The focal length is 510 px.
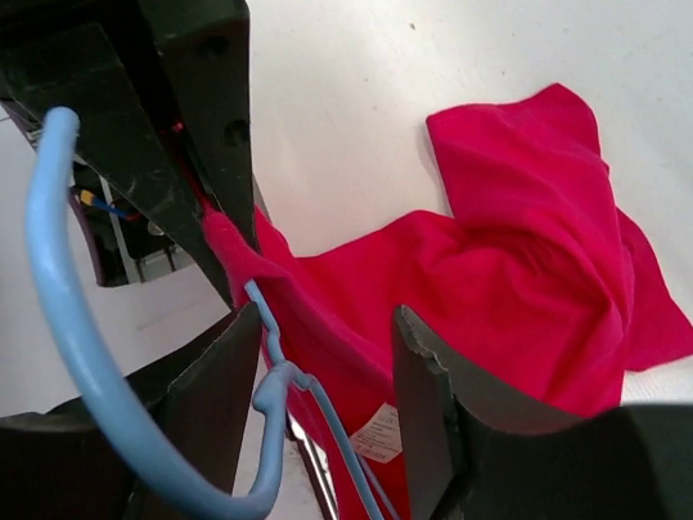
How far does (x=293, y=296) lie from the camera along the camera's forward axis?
16.1 cm

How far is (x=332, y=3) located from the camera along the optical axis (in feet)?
1.763

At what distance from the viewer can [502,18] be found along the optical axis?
516 mm

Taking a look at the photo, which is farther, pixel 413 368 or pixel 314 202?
pixel 314 202

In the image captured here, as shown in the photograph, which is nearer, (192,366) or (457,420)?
(457,420)

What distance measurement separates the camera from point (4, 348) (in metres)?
0.449

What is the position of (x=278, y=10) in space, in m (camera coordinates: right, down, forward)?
(-0.074, -0.268, 0.540)

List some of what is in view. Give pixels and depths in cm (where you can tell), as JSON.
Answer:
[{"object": "blue hanger", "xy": [64, 278]}, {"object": "collar", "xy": [233, 251], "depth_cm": 15.8}]

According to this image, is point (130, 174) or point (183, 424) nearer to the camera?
point (183, 424)

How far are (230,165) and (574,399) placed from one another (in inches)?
11.52

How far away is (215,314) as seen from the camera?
44.2cm

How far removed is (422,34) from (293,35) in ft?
0.441

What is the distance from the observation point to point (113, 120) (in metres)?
0.124

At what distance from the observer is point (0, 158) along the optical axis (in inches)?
20.08

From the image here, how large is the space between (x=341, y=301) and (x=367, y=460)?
0.632ft

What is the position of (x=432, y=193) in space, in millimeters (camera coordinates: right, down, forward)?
(79, -61, 462)

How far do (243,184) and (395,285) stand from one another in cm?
26.3

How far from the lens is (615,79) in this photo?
0.485 meters
